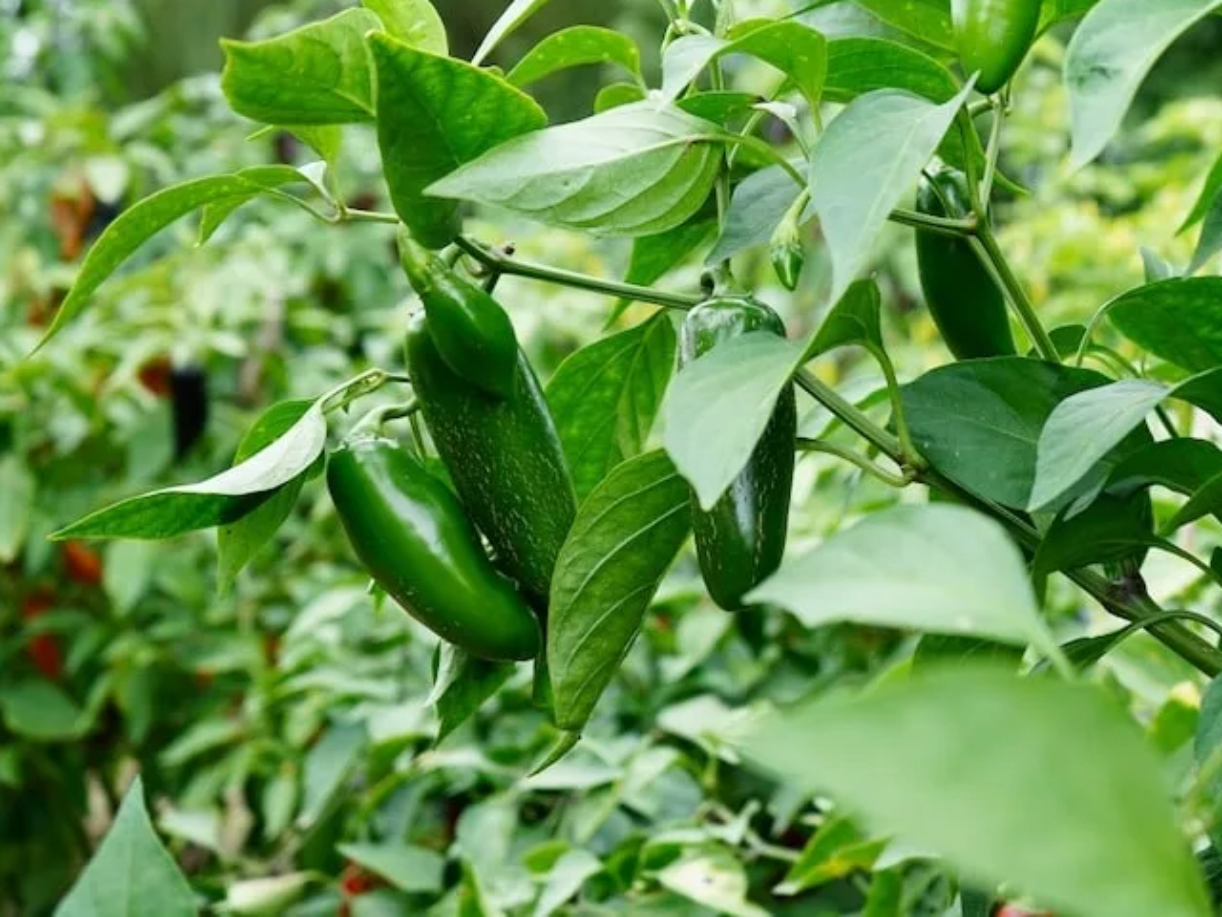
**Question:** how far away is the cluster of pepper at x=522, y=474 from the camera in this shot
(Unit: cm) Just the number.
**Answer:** 67.3

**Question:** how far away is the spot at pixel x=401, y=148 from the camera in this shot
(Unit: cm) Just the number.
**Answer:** 62.3

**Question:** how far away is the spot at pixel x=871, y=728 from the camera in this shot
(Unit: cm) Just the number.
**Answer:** 44.0

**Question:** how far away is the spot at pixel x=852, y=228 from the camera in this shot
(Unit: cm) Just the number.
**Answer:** 58.4

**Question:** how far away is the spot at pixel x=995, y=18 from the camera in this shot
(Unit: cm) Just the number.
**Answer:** 64.7

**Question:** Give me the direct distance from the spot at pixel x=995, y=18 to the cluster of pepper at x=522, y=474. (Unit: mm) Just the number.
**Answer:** 167

